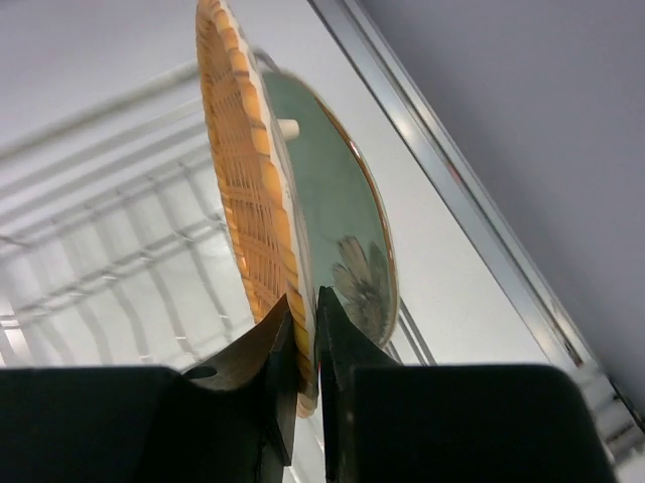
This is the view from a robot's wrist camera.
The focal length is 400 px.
- the orange plate distance from viewpoint: 8.4 in
- range the spot at (92, 363) to the spot at (121, 53): 12.6 in
- sensor-to-spot at (120, 221) distance: 15.4 in
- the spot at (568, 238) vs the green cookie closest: Green cookie not found
